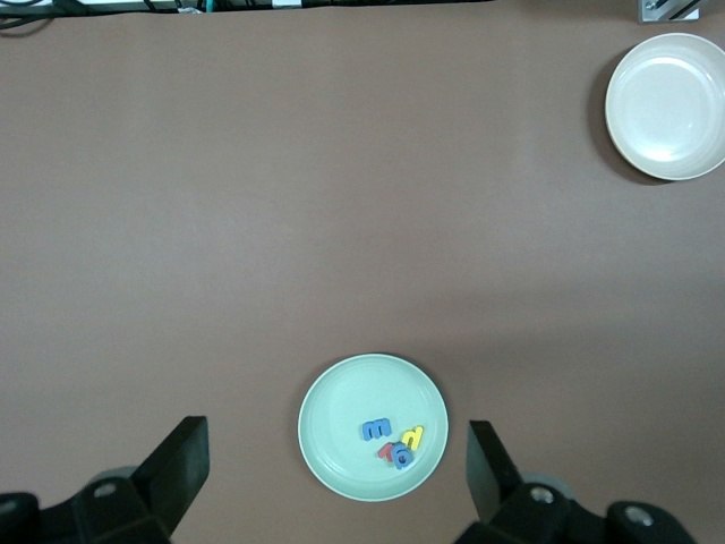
- How far back from the lens is the spot at pixel (274,292)?
1: 597 millimetres
2: 391 millimetres
3: 255 millimetres
4: 913 millimetres
- 1
- Give me the depth of the spot at pixel (214,121).
1: 419 millimetres
2: 298 millimetres
3: 588 millimetres
- 3
- How much distance separates the camera from the spot at pixel (292,289)?
1: 275 millimetres
2: 1304 millimetres
3: 598 millimetres
4: 126 millimetres
- 3
- What's the camera depth reading for the spot at pixel (57,35)?
1: 575 millimetres
2: 283 millimetres
3: 140 millimetres
4: 69 millimetres
- 1
- how far away is the spot at pixel (279,274) from the camera in this shot
1: 597 millimetres
2: 894 millimetres
3: 399 millimetres
- 1
- Estimate the camera's range to the spot at pixel (185,411).
1: 258 millimetres
2: 594 millimetres
3: 170 millimetres
4: 391 millimetres
- 2
- At what distance from the camera does the spot at pixel (687,379) appear?
1: 632 millimetres
2: 246 millimetres
3: 395 millimetres
4: 1011 millimetres
- 1
- Could you work out the distance between the spot at pixel (214,121) and the spot at pixel (57,35)?
1: 383 millimetres
2: 232 millimetres
- 2
